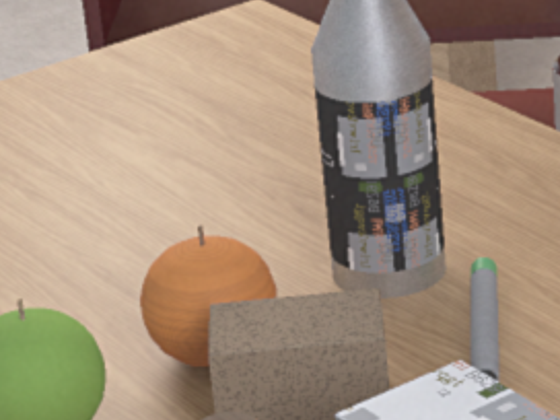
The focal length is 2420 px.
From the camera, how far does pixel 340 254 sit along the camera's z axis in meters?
1.273

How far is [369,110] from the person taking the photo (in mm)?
1224

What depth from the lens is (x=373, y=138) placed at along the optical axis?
1230 millimetres

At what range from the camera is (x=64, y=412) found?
113.8 cm

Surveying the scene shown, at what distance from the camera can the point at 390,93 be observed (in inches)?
48.06

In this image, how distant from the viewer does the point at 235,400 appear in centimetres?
114.3

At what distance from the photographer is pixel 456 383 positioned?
103.4 centimetres
